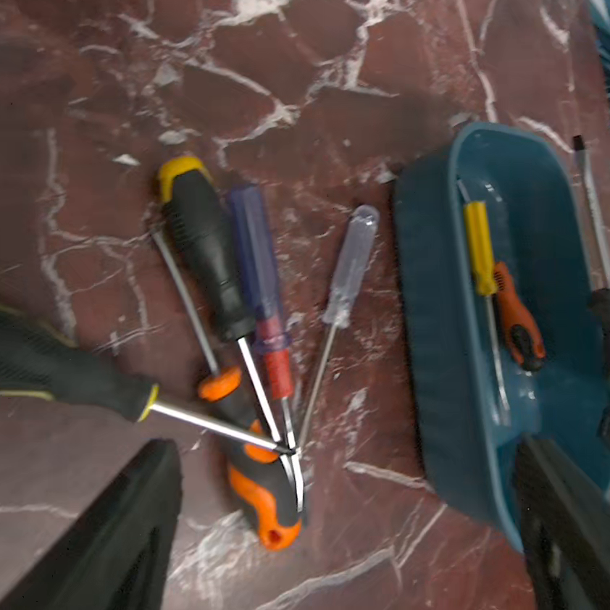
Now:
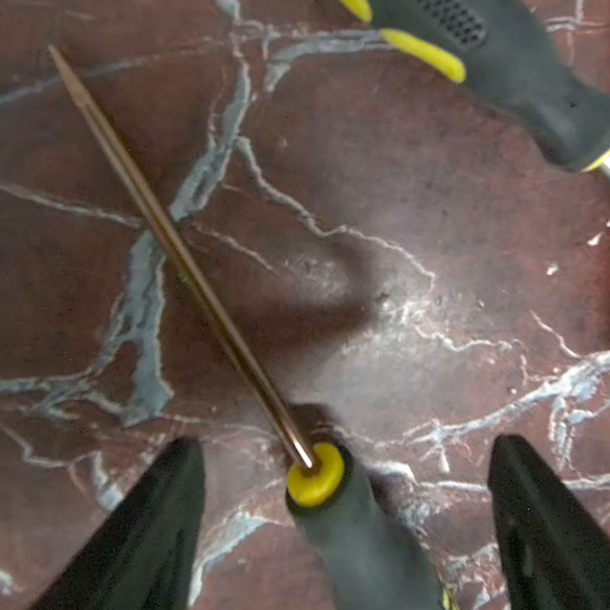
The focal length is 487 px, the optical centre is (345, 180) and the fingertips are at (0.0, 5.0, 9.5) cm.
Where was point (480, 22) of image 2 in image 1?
[46, 374]
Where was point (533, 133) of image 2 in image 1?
[109, 409]
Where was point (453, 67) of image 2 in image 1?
[44, 395]
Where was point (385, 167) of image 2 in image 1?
[25, 458]
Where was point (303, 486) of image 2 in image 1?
out of view
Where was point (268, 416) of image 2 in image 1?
out of view
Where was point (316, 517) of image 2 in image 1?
out of view
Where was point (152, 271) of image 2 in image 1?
out of view
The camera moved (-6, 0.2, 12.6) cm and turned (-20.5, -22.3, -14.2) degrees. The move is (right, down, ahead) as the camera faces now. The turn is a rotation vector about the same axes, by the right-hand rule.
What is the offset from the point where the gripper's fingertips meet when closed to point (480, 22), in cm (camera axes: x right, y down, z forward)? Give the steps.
In image 1: (46, 374)
Lens distortion: small
Without the rotation = (46, 374) rotated by (20.5, 22.3, 14.2) degrees = (262, 134)
Disparity in x = 262 - 480 = -218 px
Pixels from centre = 262 - 345 = -83 px
Depth = (focal length * move right - pixels from centre * move ahead) / disparity = (487 * (-6) - (-83) * 12.6) / (-218) = (-2922 - (-1045.8)) / (-218) = -1876.2 / (-218) = 8.6 cm
Right of the camera ~ 2.4 cm
Down from the camera ~ -2.6 cm
From the fingertips = (right, down, depth) - fingertips = (2.4, -2.6, 8.6) - (0.0, 5.0, 9.5) = (2.4, -7.6, -0.9) cm
Between the fingers? no
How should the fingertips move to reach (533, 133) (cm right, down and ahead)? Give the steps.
In image 1: (109, 409)
Lens distortion: small
Without the rotation = (109, 409) rotated by (20.5, 22.3, 14.2) degrees = (304, 176)
Disparity in x = 304 - 533 = -229 px
Pixels from centre = 304 - 345 = -41 px
Depth = (focal length * move right - pixels from centre * move ahead) / disparity = (487 * (-6) - (-41) * 12.6) / (-229) = (-2922 - (-516.6)) / (-229) = -2405.4 / (-229) = 10.5 cm
Right of the camera = (x - centre x) * depth / focal length = (533 - 345) * 10.5 / 487 = 4.1 cm
Down from the camera = (y - centre y) * depth / focal length = (133 - 180) * 10.5 / 487 = -1.0 cm
From the fingertips = (right, down, depth) - fingertips = (4.1, -1.0, 10.5) - (0.0, 5.0, 9.5) = (4.1, -6.0, 1.0) cm
Between the fingers? no
